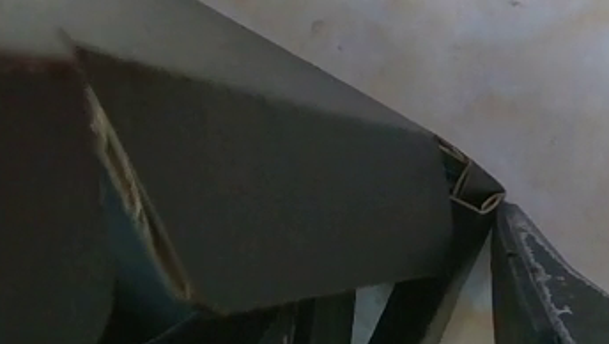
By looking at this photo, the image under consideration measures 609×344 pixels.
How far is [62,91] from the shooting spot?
0.068m

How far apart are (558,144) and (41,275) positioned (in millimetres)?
104

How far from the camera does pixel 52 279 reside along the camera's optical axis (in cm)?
6.9

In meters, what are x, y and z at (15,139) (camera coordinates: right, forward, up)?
(-0.022, 0.065, 0.003)

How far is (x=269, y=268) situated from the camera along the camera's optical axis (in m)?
0.092

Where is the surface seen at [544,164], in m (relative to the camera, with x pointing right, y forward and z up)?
(0.047, 0.145, 0.001)

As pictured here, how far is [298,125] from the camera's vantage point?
0.324ft

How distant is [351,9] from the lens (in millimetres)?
168

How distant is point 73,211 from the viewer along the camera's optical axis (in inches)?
2.77

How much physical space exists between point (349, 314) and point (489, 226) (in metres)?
0.036

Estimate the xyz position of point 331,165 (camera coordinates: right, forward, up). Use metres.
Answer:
(0.004, 0.106, 0.001)

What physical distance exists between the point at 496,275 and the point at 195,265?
0.065m

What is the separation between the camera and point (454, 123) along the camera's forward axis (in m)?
0.155

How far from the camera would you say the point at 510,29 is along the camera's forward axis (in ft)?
0.488

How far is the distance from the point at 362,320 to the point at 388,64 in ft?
0.175

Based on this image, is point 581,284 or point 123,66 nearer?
point 123,66

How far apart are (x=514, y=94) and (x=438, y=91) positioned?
0.017 meters

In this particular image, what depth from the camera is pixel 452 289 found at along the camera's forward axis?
0.150 m

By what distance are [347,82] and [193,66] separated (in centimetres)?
8.4
